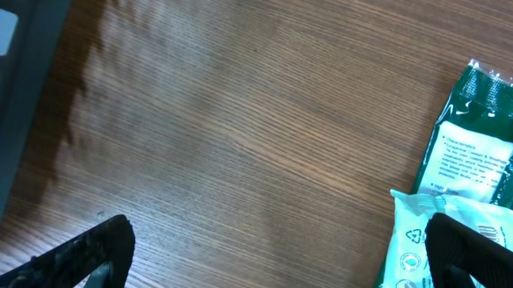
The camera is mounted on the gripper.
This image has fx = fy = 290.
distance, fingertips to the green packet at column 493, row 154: 0.183 meters
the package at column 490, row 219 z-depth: 0.185 meters
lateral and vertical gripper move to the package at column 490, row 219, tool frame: Right by 0.137 meters, down by 0.061 meters
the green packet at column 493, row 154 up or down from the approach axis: Down
